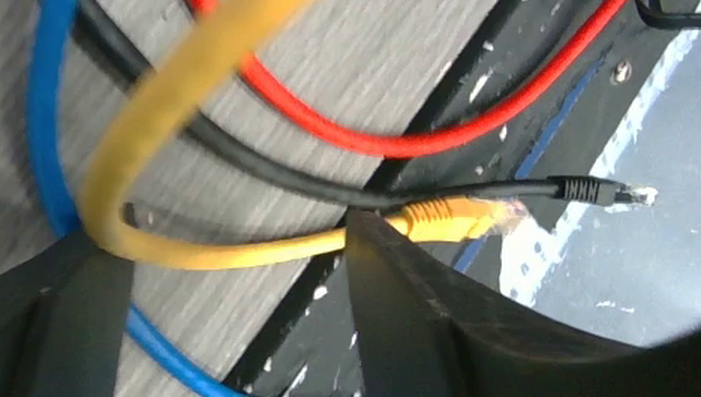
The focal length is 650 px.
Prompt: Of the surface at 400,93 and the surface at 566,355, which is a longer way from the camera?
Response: the surface at 400,93

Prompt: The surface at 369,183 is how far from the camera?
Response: roughly 210 millimeters

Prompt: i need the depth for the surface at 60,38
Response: roughly 118 millimeters

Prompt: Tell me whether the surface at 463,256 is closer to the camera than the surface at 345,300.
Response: no

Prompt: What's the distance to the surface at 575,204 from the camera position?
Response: roughly 311 millimeters

